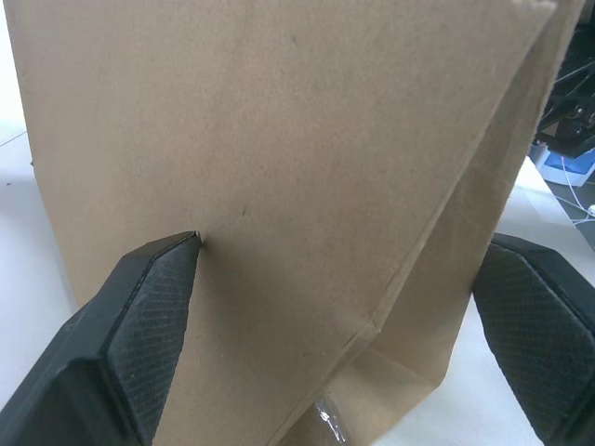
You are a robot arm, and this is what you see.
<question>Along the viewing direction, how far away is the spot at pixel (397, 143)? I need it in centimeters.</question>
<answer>6.2 centimeters</answer>
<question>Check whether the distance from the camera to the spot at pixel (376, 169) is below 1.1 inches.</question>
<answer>no</answer>
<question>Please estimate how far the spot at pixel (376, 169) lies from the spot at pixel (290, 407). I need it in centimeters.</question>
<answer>5.8 centimeters</answer>
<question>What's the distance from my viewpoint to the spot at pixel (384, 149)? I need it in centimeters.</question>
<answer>6.4 centimeters</answer>
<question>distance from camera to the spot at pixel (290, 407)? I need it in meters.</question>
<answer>0.085 meters</answer>
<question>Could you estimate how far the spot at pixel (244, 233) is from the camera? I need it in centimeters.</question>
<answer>8.6 centimeters</answer>
